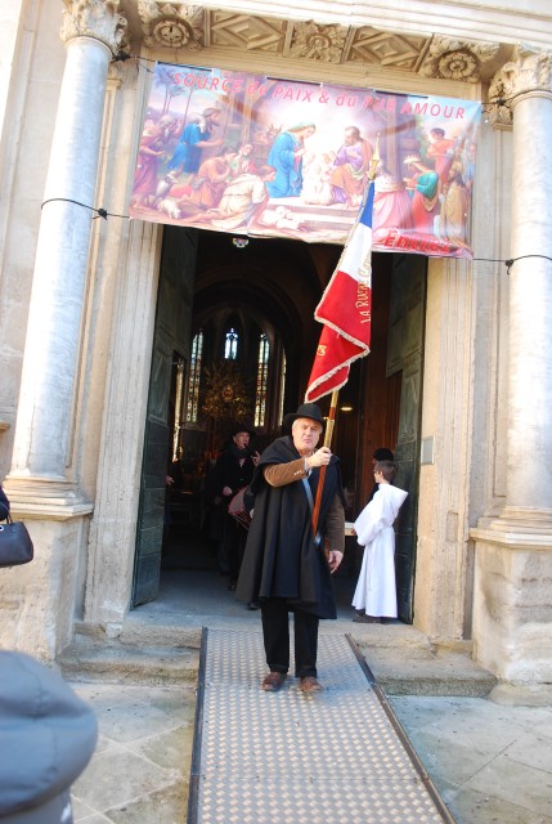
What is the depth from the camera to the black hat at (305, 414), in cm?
413.0
